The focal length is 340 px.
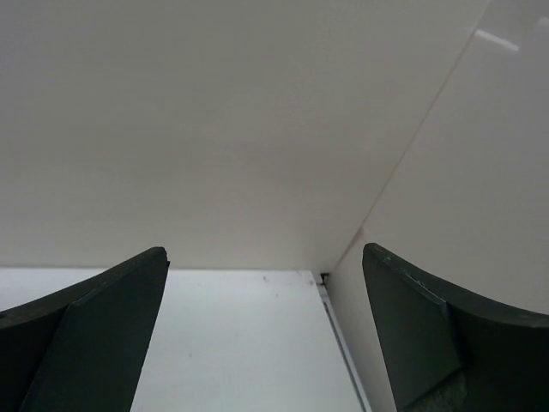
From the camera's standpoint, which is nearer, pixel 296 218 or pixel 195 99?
pixel 195 99

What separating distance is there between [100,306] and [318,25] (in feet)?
1.370

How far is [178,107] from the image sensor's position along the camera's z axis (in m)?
0.444

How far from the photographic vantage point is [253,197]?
57.4 cm

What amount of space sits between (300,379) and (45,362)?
547 millimetres

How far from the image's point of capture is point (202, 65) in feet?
1.366

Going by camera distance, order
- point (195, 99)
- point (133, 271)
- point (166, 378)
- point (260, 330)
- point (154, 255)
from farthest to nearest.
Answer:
point (260, 330), point (166, 378), point (195, 99), point (154, 255), point (133, 271)

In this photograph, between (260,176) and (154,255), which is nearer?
(154,255)

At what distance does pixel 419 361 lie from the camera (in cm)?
9.1

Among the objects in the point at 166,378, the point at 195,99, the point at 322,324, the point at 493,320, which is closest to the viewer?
the point at 493,320

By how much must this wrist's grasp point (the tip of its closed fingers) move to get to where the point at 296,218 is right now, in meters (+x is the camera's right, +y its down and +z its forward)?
(0.043, -0.001, 0.481)

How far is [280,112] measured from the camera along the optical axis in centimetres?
48.0

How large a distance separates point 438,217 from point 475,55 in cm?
23.2

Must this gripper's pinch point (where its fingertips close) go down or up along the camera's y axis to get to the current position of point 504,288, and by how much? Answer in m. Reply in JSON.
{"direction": "down", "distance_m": 0.079}

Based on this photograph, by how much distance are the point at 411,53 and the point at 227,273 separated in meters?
0.493

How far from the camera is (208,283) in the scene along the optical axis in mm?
643

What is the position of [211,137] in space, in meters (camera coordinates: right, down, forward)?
(-0.092, -0.101, 0.483)

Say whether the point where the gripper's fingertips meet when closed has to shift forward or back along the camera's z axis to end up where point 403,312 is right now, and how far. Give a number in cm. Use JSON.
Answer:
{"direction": "back", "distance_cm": 4.8}

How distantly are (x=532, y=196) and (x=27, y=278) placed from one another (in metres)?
0.728

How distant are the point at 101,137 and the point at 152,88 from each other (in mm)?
98

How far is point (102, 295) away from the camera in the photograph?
0.096 meters

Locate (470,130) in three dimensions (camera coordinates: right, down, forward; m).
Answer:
(0.271, -0.109, 0.469)

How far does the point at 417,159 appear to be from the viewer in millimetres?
556

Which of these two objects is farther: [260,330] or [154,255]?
[260,330]

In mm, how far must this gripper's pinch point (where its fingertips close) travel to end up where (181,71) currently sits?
344

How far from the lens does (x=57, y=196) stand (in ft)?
1.600

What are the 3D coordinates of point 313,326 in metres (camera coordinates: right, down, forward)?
(0.071, 0.223, 0.639)
